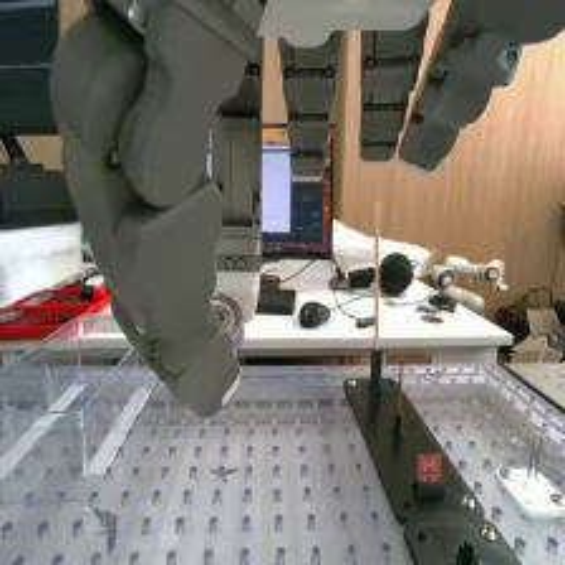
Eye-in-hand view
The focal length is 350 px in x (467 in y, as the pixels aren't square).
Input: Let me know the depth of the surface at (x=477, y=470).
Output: 309 mm.
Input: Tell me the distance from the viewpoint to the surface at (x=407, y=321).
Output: 876 mm.
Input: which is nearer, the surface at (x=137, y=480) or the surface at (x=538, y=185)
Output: The surface at (x=137, y=480).
